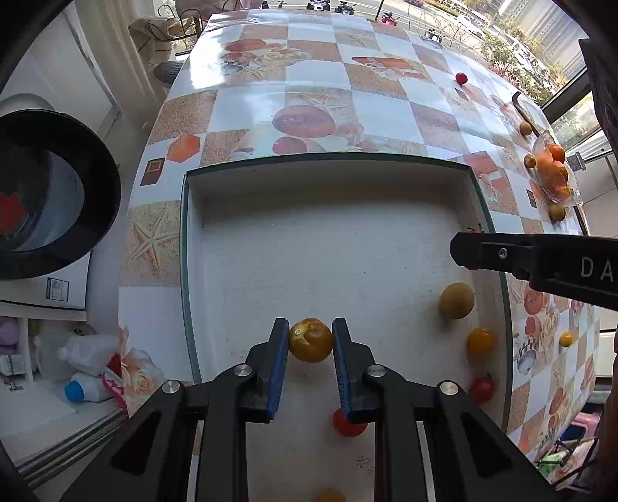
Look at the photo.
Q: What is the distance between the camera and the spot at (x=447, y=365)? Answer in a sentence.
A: The distance from the camera to the spot at (x=447, y=365) is 5.9 inches.
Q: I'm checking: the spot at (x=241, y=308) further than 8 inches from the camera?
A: no
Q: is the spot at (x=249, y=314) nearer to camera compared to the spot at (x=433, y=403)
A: no
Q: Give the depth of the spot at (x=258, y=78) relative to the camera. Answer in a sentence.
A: The depth of the spot at (x=258, y=78) is 7.3 inches.
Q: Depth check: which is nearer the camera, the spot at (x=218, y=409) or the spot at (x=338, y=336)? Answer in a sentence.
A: Comparing how far the spot at (x=218, y=409) and the spot at (x=338, y=336) are from the camera, the nearer is the spot at (x=218, y=409).
